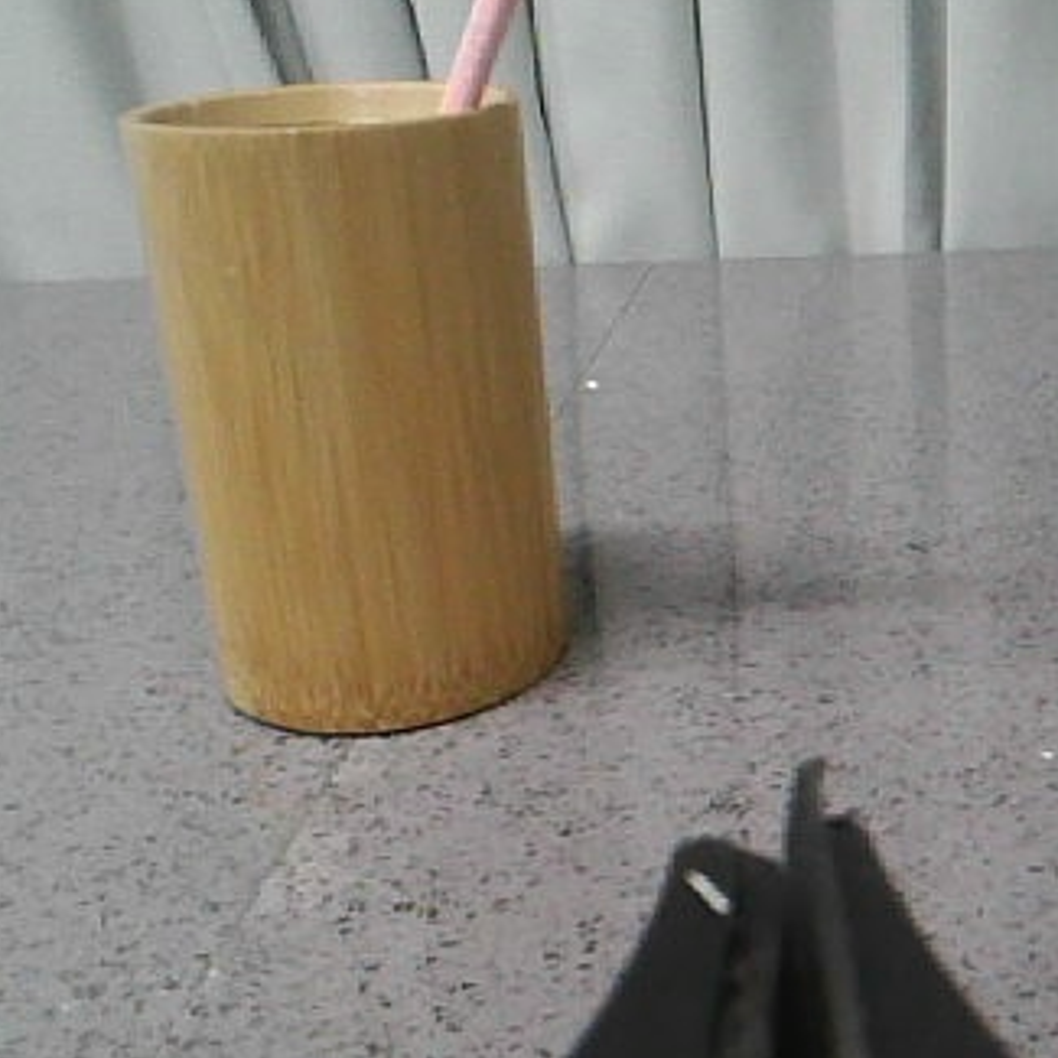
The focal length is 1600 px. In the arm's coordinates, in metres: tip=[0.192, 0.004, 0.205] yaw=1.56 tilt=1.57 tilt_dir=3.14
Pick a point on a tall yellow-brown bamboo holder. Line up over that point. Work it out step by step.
Tall yellow-brown bamboo holder: pixel (356, 408)
Going straight down, the gripper lands: below the image
Offset right in the image ≈ -0.085 m
Offset up in the image ≈ 0.211 m
Image right, in the arm's axes = (cos(yaw), sin(yaw)) = (cos(1.56), sin(1.56)) = (0.011, 1.000)
Image up, in the arm's axes = (-sin(yaw), cos(yaw)) = (-1.000, 0.011)
Move = offset right × image right + offset up × image up = -0.085 × (0.011, 1.000) + 0.211 × (-1.000, 0.011) = (-0.212, -0.083) m
New position = tip + move = (0.192, 0.004) + (-0.212, -0.083) = (-0.020, -0.079) m
Length of the move = √((-0.212)² + (-0.083)²) = 0.228 m
Lined up before the move (within 0.02 m)? 0.228 ≥ 0.02, so no
